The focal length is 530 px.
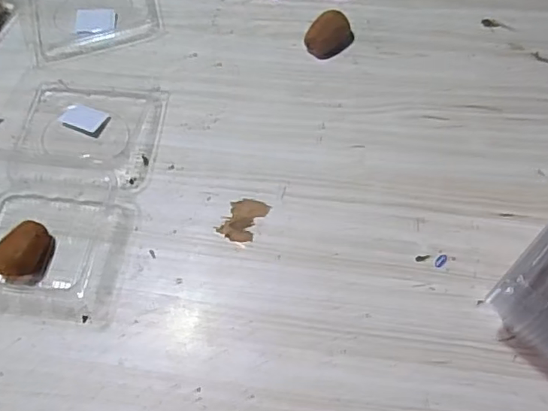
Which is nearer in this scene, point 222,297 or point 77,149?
point 222,297

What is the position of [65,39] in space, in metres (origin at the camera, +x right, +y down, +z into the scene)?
(-0.317, -0.252, 0.848)

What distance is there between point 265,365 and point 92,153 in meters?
0.388

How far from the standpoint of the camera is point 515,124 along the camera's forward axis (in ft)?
2.327

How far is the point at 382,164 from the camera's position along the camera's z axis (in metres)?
0.695

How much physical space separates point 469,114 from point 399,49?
0.149 m

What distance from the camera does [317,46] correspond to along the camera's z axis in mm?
779

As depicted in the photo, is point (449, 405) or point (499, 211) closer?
point (449, 405)

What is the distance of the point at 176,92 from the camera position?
0.780 metres

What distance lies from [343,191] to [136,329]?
1.000ft

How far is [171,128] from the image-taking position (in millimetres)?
751

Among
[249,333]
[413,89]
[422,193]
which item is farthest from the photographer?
[413,89]

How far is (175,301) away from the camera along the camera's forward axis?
0.634 metres

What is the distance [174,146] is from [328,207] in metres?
0.230

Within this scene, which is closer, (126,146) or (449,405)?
(449,405)

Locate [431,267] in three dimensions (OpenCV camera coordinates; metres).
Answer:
(0.189, 0.074, 0.624)

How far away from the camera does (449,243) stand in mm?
636

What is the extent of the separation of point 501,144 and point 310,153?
0.251 meters

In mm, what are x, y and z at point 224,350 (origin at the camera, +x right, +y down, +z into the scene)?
(-56, 167, 600)

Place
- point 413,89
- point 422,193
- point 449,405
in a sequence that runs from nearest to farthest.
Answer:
point 449,405
point 422,193
point 413,89

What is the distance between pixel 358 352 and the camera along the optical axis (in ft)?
1.916

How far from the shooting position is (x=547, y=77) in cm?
73.8

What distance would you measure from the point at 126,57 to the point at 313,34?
0.919 ft
